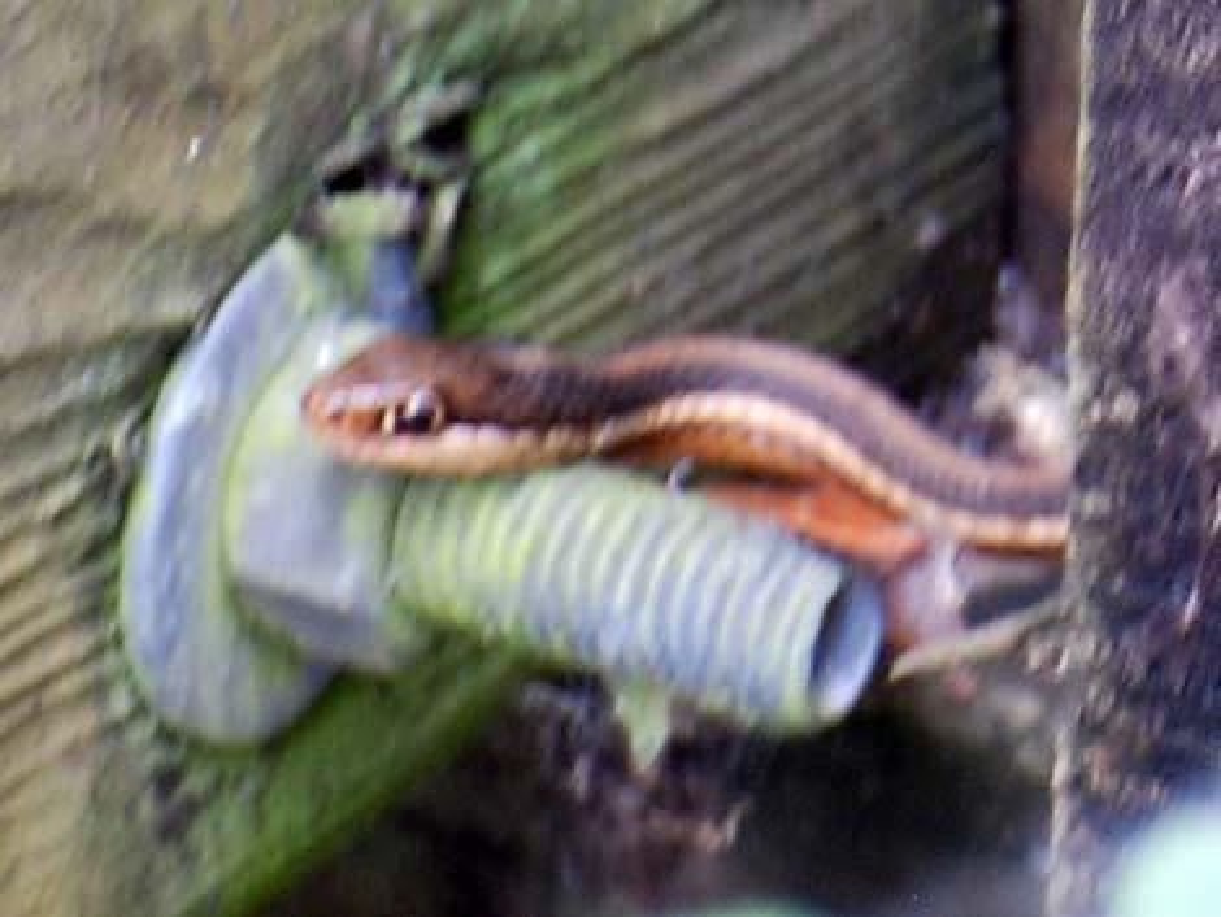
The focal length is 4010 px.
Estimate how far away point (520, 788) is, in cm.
33.9
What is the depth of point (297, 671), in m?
0.27
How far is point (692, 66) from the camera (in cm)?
29.0
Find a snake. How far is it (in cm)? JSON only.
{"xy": [676, 419], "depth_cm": 28.2}
